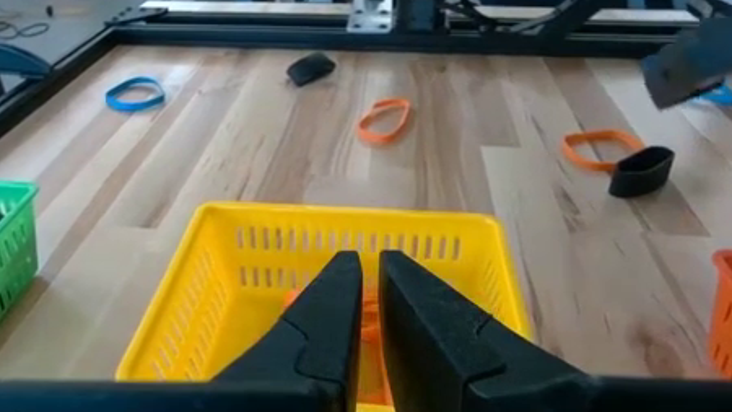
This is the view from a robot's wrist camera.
Say whether the surface at (61,77) is located less than 100 cm from the camera that shot this. Return a boolean.

true

Say whether the surface at (657,217) is located less than 90 cm from the camera that shot this. Return a boolean.

true

Say whether the surface at (348,225) is located less than 60 cm from the camera that shot this. Return a boolean.

true

